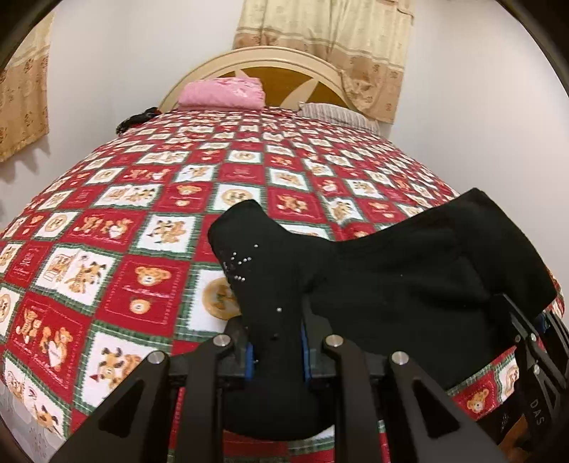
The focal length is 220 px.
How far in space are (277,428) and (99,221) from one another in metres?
0.36

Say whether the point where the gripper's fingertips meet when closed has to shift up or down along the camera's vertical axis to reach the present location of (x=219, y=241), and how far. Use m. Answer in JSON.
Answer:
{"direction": "up", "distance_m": 0.036}

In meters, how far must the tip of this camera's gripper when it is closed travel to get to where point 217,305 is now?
0.09

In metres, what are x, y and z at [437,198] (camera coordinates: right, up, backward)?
(0.517, 0.143, -0.556)

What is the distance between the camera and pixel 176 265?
0.23 meters

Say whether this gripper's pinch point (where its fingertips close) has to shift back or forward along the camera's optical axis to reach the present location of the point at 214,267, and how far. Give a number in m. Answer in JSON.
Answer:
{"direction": "forward", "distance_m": 0.102}

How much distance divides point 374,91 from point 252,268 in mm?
2000

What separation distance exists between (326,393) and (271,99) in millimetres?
1835

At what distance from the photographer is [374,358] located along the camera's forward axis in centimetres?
6.9

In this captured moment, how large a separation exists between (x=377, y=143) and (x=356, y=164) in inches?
24.88

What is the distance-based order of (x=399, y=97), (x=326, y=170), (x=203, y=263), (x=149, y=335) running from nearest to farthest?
(x=149, y=335)
(x=203, y=263)
(x=326, y=170)
(x=399, y=97)

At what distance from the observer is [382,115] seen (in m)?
1.53

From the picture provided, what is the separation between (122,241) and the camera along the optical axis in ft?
0.79

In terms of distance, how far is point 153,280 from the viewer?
8.00 inches

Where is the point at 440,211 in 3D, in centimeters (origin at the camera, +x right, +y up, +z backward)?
(15.0, 2.9, -15.8)

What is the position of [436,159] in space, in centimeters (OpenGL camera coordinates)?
(151.9, 79.5, -156.9)

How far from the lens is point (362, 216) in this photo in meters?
0.36

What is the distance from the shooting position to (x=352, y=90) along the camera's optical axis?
4.569 ft

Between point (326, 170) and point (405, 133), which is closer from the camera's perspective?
point (326, 170)

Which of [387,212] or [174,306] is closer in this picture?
[174,306]

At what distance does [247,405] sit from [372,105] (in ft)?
6.68

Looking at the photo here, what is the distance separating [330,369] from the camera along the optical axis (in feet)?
0.22

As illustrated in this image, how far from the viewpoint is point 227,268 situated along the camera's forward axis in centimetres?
12.7

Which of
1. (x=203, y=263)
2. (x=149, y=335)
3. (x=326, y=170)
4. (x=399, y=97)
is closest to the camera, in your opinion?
(x=149, y=335)

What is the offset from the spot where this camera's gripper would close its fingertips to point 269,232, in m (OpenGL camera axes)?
(-0.005, 0.042, -0.018)

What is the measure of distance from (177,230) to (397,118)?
6.923 ft

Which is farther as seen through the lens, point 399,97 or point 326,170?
point 399,97
